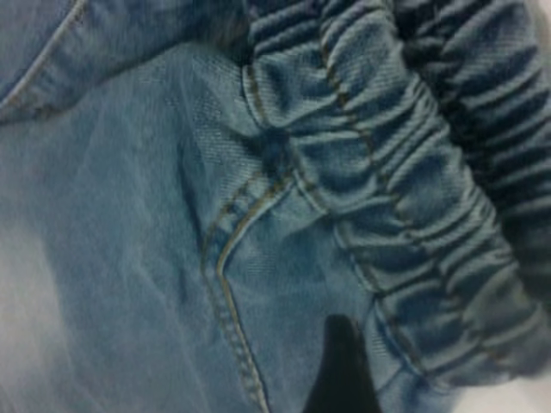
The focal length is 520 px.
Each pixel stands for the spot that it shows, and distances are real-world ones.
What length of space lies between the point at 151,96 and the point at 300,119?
0.197 ft

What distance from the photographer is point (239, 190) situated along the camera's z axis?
0.517ft

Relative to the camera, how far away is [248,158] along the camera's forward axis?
6.04 inches

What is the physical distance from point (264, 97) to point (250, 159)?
0.020 m

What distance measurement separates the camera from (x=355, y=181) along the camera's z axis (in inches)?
5.34

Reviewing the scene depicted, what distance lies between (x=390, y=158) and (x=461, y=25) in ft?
0.108

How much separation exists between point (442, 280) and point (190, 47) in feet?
0.322

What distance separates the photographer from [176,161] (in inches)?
6.77

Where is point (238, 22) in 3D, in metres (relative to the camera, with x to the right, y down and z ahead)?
(-0.009, -0.053, 0.148)

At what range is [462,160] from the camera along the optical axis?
0.395 ft

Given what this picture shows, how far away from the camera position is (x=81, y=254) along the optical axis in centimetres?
25.7

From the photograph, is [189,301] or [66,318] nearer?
[189,301]

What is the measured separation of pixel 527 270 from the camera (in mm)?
121

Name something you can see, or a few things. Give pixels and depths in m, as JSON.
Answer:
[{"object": "gathered waistband", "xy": [405, 216], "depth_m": 0.131}]

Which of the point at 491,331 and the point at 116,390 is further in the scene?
the point at 116,390

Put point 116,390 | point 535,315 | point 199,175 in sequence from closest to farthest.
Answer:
1. point 535,315
2. point 199,175
3. point 116,390

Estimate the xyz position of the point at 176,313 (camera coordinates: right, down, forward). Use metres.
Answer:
(-0.038, 0.042, 0.214)

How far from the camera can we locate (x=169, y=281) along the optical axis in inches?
8.10
